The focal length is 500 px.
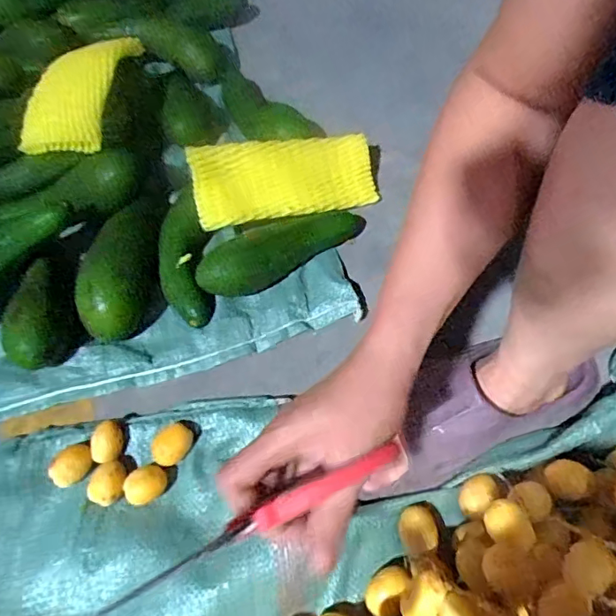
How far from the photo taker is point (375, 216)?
2.062ft

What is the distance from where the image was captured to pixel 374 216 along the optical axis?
62.8cm

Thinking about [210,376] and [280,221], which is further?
[280,221]

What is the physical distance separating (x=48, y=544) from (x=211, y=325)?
245 mm

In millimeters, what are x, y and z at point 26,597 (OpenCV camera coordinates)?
(-229, 236, 413)

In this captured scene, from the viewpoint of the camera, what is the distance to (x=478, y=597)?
337mm

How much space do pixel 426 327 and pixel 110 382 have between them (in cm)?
35.7

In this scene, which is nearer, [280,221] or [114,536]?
[114,536]

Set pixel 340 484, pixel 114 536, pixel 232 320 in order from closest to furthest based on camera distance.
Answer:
pixel 340 484 → pixel 114 536 → pixel 232 320

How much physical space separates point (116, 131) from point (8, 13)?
427 mm

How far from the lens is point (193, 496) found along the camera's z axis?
0.457 m

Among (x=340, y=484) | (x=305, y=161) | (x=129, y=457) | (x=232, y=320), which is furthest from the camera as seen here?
(x=305, y=161)

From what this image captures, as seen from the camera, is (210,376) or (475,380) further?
(210,376)

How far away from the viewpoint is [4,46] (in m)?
0.747

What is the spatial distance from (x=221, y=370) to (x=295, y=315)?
99mm

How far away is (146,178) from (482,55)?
424 millimetres

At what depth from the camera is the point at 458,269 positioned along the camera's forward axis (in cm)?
30.6

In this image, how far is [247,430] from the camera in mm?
485

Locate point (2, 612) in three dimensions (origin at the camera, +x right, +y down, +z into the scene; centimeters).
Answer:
(-24.5, 24.4, 40.6)

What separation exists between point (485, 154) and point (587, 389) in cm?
27.7

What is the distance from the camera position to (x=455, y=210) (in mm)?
308

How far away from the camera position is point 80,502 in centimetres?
45.7

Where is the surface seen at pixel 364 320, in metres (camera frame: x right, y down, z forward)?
(0.061, 0.013, 0.548)
